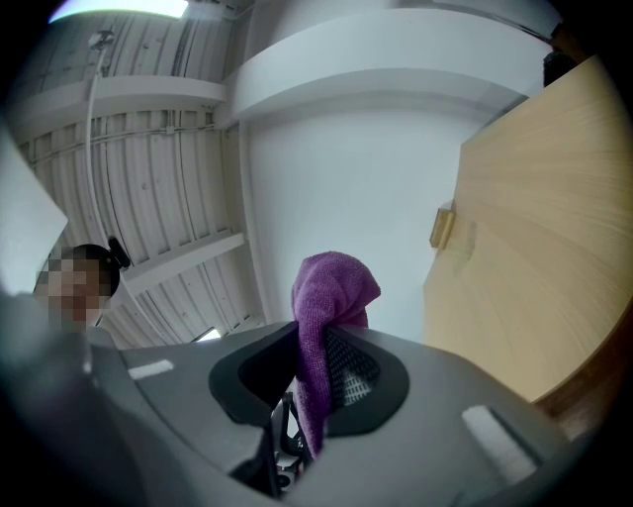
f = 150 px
Query: Tell me which of point column 377, row 262 and point column 447, row 316 sits nearer to the lens.
Result: point column 447, row 316
Query: I'd like the distance from the camera to point column 406, row 188. I need it in m. No need to be exact.
Result: 0.79
Query: What depth would a depth sensor at the camera report for point column 194, row 285? I need it in m. No need to be exact.
Result: 1.44
